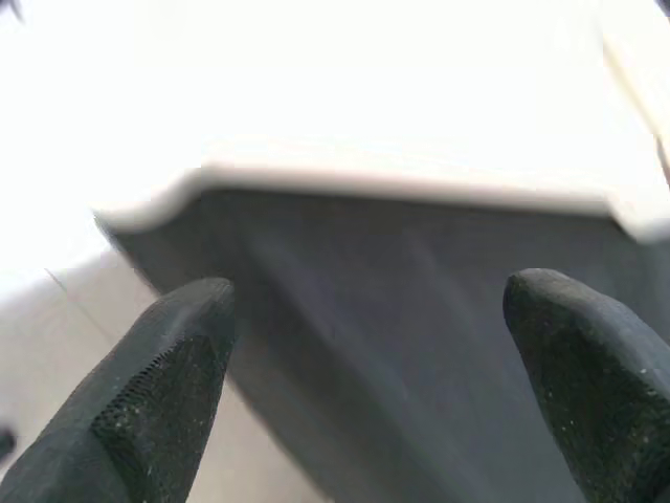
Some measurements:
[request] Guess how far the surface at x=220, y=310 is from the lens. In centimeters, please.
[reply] Somewhere near 8.6 cm.
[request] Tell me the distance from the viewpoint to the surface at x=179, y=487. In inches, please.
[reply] 2.8 in.
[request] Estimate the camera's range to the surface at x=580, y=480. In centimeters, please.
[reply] Somewhere near 7.2 cm.
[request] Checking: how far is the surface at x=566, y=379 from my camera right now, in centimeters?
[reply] Maybe 7.4 cm.
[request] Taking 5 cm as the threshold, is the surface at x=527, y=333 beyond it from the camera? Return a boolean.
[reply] true
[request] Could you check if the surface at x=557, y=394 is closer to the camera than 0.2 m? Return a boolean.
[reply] true
